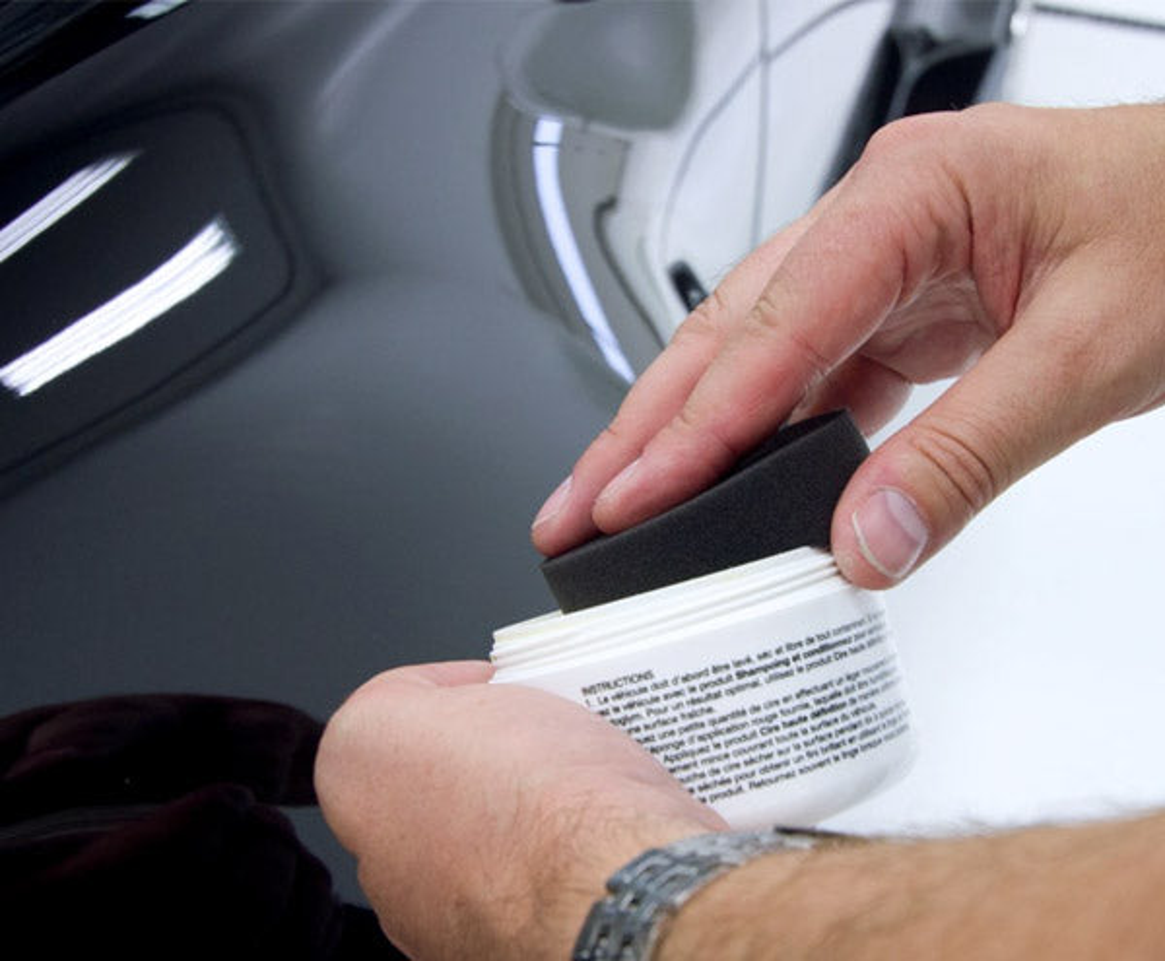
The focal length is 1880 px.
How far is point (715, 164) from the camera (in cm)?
56.1
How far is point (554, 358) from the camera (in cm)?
51.7
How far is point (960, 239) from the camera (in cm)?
46.0
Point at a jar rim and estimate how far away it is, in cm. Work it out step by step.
Position in the image: (665, 610)
Opposite edges: (490, 657), (835, 563)
Size in the image = √((835 − 490)² + (657 − 563)²) = 358 px
Actual size ≈ 7.7 cm
Depth = focal length × actual size / size in the image = 1880 × 7.7 / 358 = 40.4 cm
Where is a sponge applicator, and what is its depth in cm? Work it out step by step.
Position in the image: (721, 517)
Opposite edges: (558, 598), (868, 451)
Size in the image = √((868 − 558)² + (598 − 451)²) = 343 px
Actual size ≈ 7.8 cm
Depth = focal length × actual size / size in the image = 1880 × 7.8 / 343 = 42.8 cm
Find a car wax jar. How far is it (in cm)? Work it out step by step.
Position in the image: (736, 684)
Opposite edges: (496, 633), (907, 719)
Size in the image = √((907 − 496)² + (719 − 633)²) = 420 px
Actual size ≈ 9.0 cm
Depth = focal length × actual size / size in the image = 1880 × 9.0 / 420 = 40.3 cm
